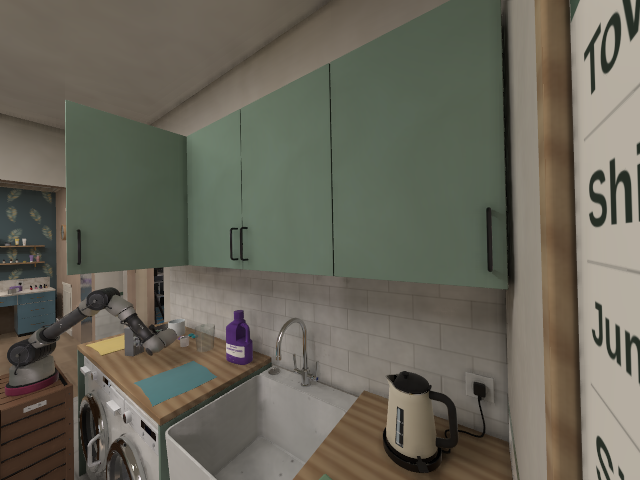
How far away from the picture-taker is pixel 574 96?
12.6 centimetres

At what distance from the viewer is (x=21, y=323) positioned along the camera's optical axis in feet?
13.93

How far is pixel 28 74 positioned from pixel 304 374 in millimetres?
2700

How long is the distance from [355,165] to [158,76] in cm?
182.6

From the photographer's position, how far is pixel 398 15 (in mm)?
1011

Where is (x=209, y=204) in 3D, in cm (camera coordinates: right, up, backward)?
(-56.8, 18.3, -123.9)

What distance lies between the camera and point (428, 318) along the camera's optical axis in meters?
0.95

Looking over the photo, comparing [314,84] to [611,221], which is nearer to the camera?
[611,221]

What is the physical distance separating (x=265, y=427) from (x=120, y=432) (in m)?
0.73

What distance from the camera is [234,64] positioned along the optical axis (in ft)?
5.29

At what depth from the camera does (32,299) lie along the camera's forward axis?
14.285 ft

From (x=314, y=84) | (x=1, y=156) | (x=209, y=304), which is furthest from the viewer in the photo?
(x=1, y=156)

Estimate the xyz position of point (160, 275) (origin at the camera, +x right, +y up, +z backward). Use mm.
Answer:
(-3854, -858, -5823)

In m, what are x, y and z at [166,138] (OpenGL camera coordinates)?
(-0.822, 0.544, -1.291)

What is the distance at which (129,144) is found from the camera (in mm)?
1167

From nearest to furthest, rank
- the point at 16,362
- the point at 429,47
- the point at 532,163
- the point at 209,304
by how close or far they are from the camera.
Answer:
1. the point at 532,163
2. the point at 429,47
3. the point at 16,362
4. the point at 209,304

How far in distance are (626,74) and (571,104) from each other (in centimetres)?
6.2

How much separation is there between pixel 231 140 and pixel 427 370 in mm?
1306

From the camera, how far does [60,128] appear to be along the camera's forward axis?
96.00 inches

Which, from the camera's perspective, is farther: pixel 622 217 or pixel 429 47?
pixel 429 47

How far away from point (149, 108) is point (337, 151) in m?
2.20

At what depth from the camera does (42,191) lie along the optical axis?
4863 millimetres

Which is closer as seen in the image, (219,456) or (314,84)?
(314,84)
